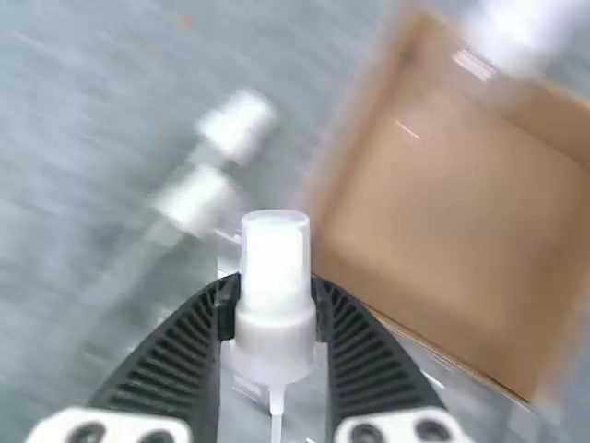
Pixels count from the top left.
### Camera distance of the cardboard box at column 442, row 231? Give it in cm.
30.3

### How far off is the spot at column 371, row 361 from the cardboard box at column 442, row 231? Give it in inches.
8.8

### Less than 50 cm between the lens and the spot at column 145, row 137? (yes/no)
yes

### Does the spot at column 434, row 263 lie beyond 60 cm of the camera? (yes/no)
no

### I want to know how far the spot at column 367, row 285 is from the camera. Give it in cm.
29.8

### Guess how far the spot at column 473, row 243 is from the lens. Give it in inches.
11.9

